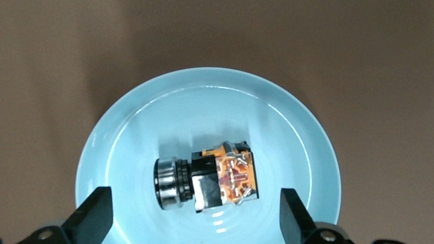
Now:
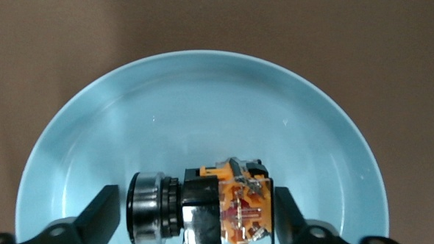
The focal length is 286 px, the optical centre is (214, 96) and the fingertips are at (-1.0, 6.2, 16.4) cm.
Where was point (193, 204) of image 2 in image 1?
[199, 174]
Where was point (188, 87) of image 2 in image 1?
[190, 94]
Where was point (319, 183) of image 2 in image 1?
[291, 156]
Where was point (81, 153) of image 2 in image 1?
[116, 146]
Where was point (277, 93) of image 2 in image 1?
[255, 94]
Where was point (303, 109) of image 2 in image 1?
[275, 104]
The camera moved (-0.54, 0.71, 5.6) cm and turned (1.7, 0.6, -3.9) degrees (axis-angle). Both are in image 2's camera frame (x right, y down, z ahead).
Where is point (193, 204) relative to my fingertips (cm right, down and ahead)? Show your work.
In image 1: (199, 174)
Lens distortion: small
With the camera's turn undone = (199, 174) rotated by (-1.7, -0.6, 3.9) degrees = (190, 182)
Shift in y = 182 − 204 = -22 px
Pixels from centre = 182 − 96 = 86 px
Depth = (focal length × move down − pixels from centre × move ahead) ÷ shift = (286 × 0.71 − 86 × 5.6) ÷ (-22) = (203.06 − 481.6) ÷ (-22) = -278.54 ÷ (-22) = 12.7 cm
Right of the camera = (x − centre x) × depth ÷ focal length = (193 − 214) × 12.7 ÷ 286 = -0.9 cm
Down from the camera = (y − centre y) × depth ÷ focal length = (204 − 96) × 12.7 ÷ 286 = 4.8 cm
From the fingertips = (right, down, depth) − fingertips = (-0.9, 4.8, 12.7) − (-1.0, 6.2, 16.4) = (0.1, -1.4, -3.7) cm
If I closed now, would that point be between the fingertips? maybe
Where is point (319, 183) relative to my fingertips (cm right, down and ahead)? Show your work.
In image 1: (291, 156)
Lens distortion: small
With the camera's turn undone = (291, 156) rotated by (-1.7, -0.6, 3.9) degrees = (284, 170)
Shift in x = 284 − 319 = -35 px
Pixels from centre = 284 − 214 = 70 px
Depth = (focal length × move right − pixels from centre × move ahead) ÷ shift = (286 × (-0.54) − 70 × 5.6) ÷ (-35) = (-154.44 − 392) ÷ (-35) = -546.44 ÷ (-35) = 15.6 cm
Right of the camera = (x − centre x) × depth ÷ focal length = (319 − 214) × 15.6 ÷ 286 = 5.7 cm
Down from the camera = (y − centre y) × depth ÷ focal length = (183 − 96) × 15.6 ÷ 286 = 4.7 cm
From the fingertips = (right, down, depth) − fingertips = (5.7, 4.7, 15.6) − (-1.0, 6.2, 16.4) = (6.7, -1.5, -0.8) cm
If I closed now, would that point be between the fingertips? no
